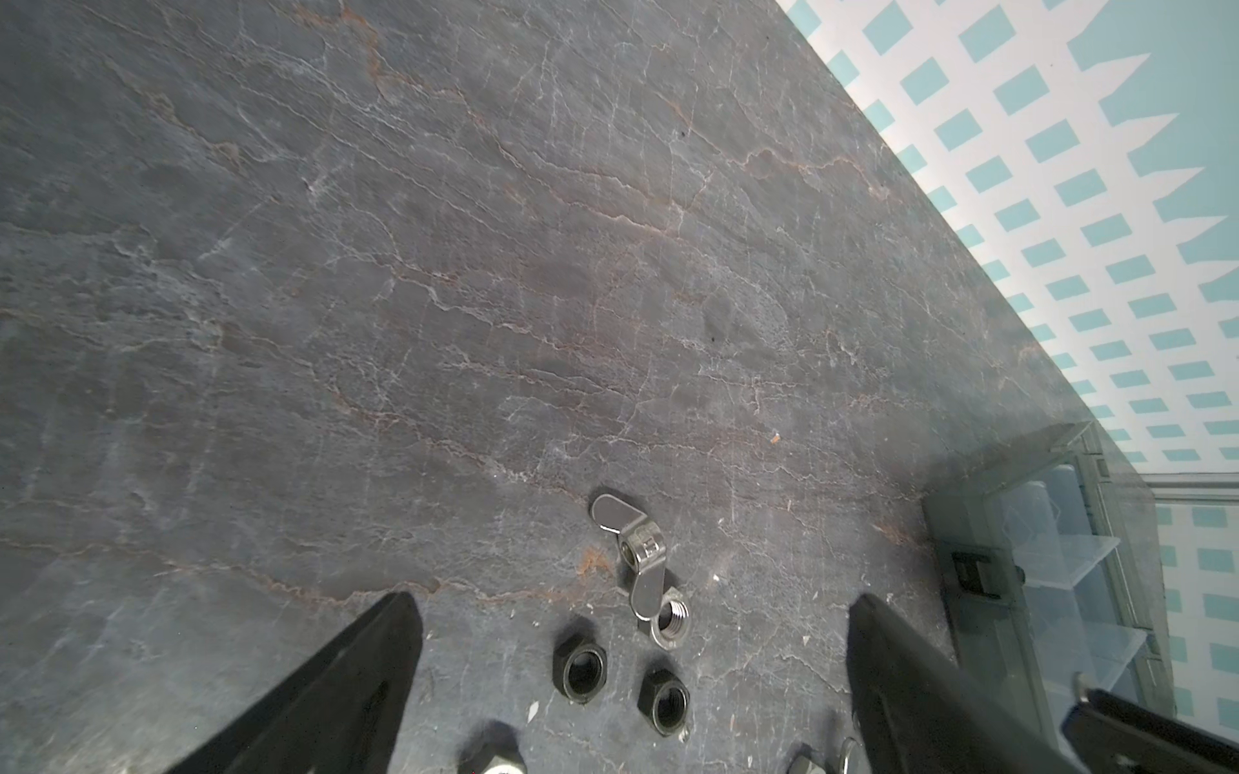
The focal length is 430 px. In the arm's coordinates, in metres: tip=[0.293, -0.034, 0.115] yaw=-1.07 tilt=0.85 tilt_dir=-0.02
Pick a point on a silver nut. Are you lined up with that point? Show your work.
Silver nut: pixel (668, 624)
Where the gripper would land if lowered vertically: (498, 559)
Error right in the picture ≈ 0.086 m
Error up in the picture ≈ -0.035 m
Picture right, in the arm's axes = (cos(yaw), sin(yaw)) = (cos(-1.07), sin(-1.07)) = (0.480, -0.877)
Picture up, in the arm's axes = (-sin(yaw), cos(yaw)) = (0.877, 0.480)
Move = error right × picture right + error up × picture up = 0.086 × (0.480, -0.877) + (-0.035) × (0.877, 0.480) = (0.011, -0.092) m
Target = tip + move = (0.293, -0.034) + (0.011, -0.092) = (0.304, -0.126) m
Length of the move = √(0.011² + (-0.092)²) = 0.093 m
Lined up (within 0.02 m)? 0.093 ≥ 0.02, so no
